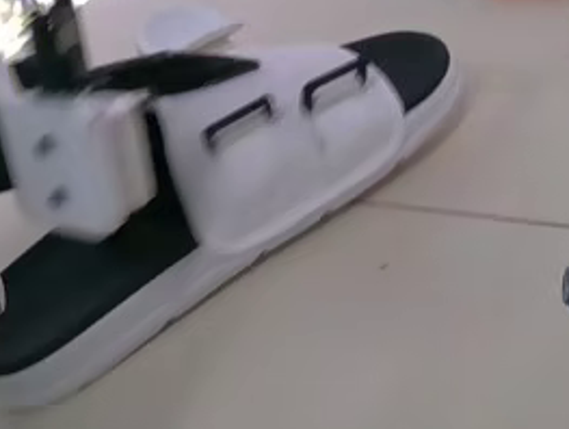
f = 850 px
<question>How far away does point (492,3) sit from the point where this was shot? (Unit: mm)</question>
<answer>That's 509 millimetres.</answer>
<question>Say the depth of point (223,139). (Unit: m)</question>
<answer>Estimated at 0.366 metres.</answer>
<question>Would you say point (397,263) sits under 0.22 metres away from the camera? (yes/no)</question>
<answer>No</answer>
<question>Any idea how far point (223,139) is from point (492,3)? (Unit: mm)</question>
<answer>That's roughly 225 millimetres.</answer>
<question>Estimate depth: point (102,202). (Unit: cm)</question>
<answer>That's 31.5 centimetres.</answer>
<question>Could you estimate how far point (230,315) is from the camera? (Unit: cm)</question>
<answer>Point (230,315) sits about 35.3 centimetres away.</answer>
